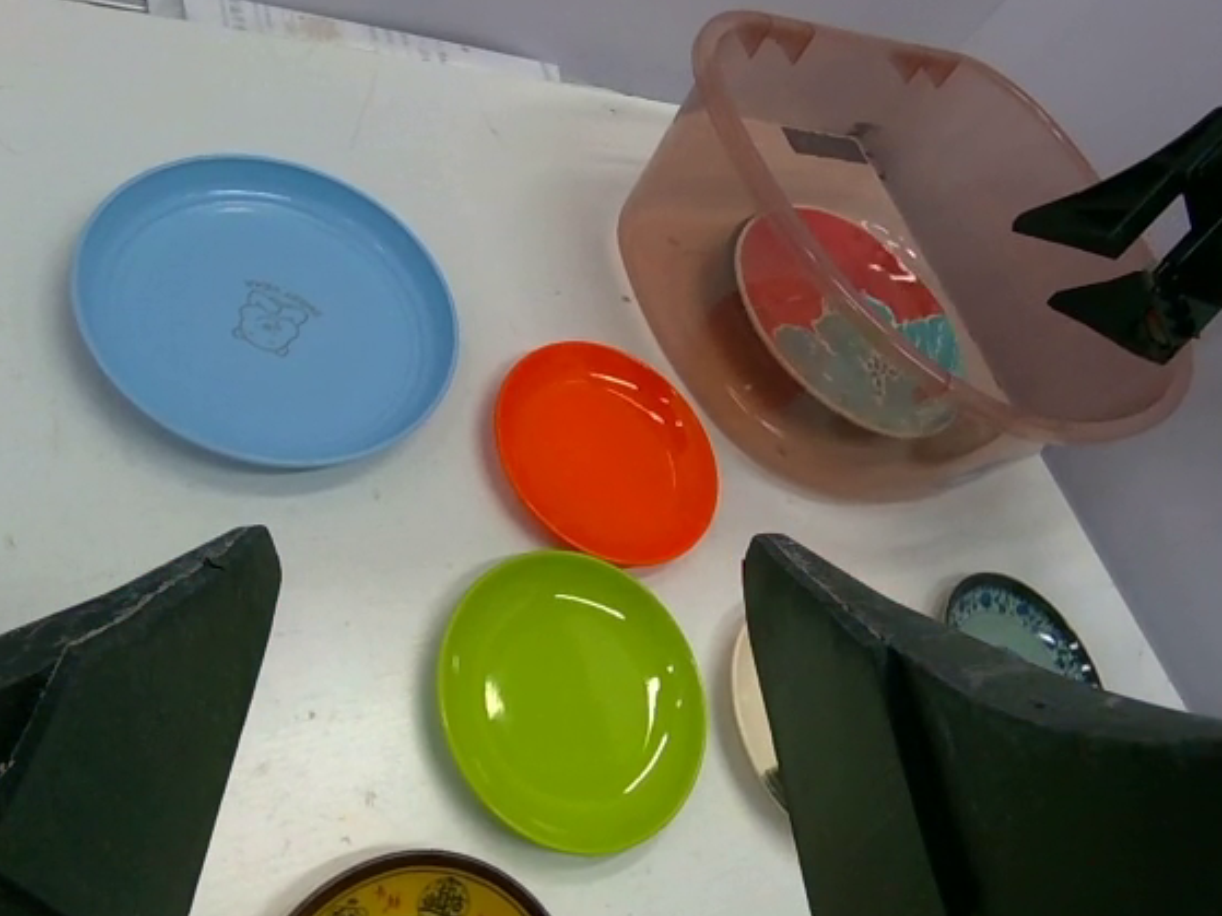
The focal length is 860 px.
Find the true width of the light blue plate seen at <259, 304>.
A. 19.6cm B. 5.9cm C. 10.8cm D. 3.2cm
A
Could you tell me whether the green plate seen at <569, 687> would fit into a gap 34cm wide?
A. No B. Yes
B
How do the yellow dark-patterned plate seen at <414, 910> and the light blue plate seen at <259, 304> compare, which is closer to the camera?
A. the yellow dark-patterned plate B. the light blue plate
A
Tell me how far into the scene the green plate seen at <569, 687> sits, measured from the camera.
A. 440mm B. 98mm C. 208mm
A
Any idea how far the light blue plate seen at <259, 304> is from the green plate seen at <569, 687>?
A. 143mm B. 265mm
B
